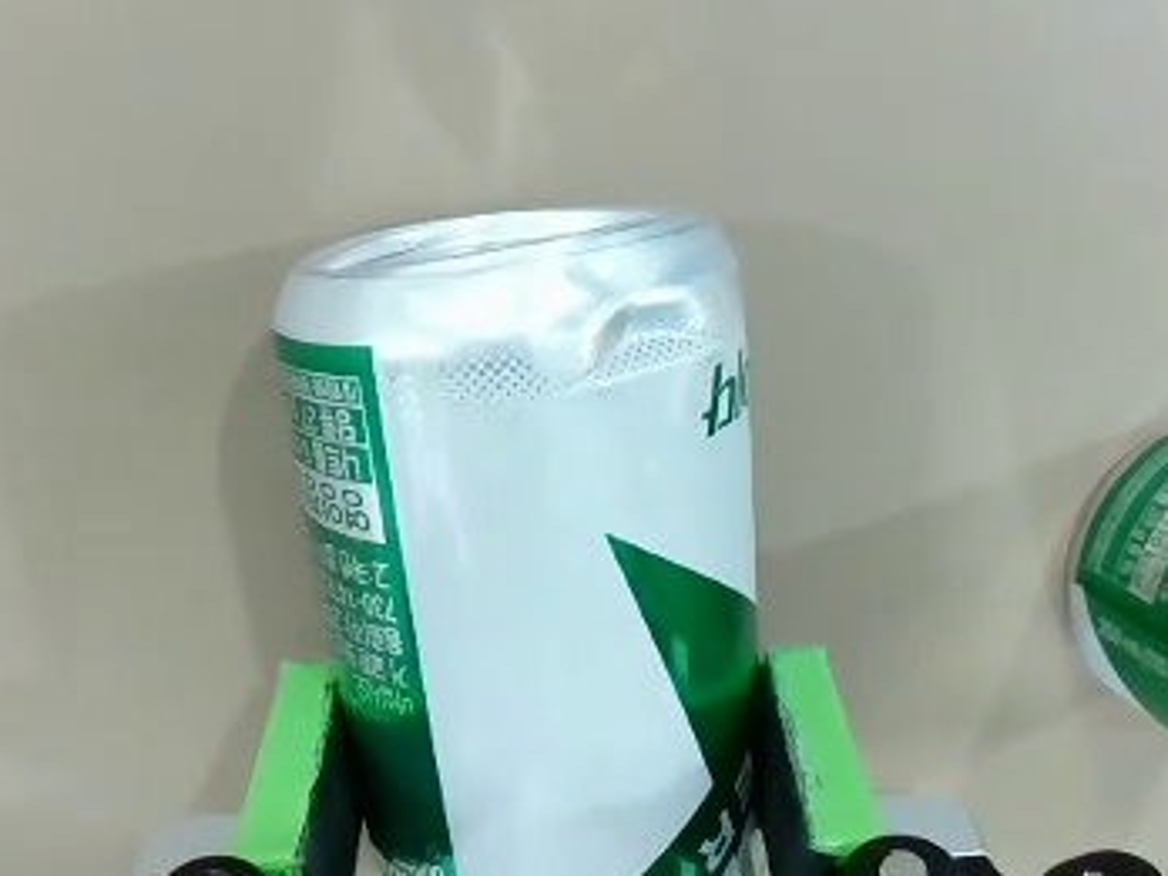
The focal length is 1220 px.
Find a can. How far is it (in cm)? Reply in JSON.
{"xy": [518, 387], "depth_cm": 11.3}
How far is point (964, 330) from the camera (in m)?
0.180
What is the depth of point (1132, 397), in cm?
19.2
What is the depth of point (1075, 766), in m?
0.210
